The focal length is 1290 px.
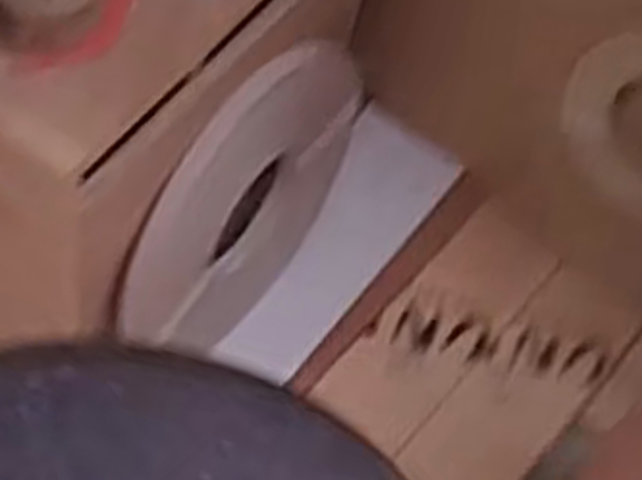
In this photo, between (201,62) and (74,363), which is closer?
(74,363)

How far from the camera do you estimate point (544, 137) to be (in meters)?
1.608

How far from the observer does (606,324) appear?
5.517 feet

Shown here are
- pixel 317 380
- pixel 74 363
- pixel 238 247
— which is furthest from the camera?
pixel 317 380

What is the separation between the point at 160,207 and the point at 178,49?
19.2cm

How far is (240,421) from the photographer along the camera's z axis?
31.1 centimetres

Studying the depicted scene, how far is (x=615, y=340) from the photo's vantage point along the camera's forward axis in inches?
65.87

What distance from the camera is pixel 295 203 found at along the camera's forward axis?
1.499 metres

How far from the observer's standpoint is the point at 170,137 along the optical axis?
118.0cm

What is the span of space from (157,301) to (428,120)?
0.556 meters

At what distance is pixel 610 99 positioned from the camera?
59.16 inches

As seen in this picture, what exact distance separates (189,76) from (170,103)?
32mm

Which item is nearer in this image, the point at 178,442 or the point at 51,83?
the point at 178,442

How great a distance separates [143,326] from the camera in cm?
130.8

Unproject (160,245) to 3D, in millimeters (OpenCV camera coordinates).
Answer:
(-158, 6, 1263)

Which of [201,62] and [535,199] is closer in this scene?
[201,62]

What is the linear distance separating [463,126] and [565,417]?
38.7 centimetres

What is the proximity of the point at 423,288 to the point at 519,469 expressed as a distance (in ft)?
0.817

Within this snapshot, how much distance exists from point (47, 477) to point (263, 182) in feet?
3.605

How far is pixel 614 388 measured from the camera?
164.2 centimetres

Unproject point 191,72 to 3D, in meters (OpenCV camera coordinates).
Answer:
(-0.114, -0.148, 1.129)

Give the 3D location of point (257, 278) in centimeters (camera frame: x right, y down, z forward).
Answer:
(-7.4, 4.5, 148.9)

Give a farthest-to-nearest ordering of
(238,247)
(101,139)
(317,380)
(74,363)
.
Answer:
(317,380) → (238,247) → (101,139) → (74,363)
